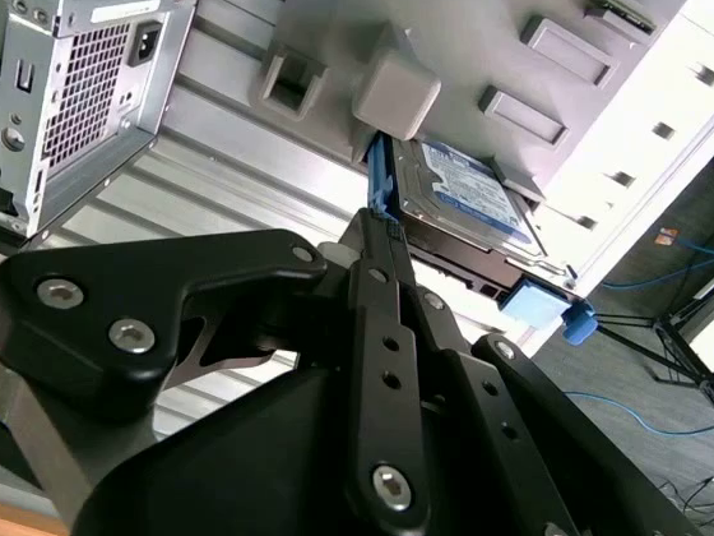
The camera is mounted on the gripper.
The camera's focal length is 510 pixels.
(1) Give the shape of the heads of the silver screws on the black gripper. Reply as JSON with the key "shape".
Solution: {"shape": "round"}
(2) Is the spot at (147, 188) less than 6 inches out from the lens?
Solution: no
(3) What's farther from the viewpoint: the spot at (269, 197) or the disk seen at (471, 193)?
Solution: spot at (269, 197)
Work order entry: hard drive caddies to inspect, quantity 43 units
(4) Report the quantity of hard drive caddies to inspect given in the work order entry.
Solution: The work order lists 43 units to inspect.
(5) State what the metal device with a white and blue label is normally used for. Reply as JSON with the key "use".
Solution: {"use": "storing computer data"}
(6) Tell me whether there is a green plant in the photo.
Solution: No, there is no green plant in the photo.
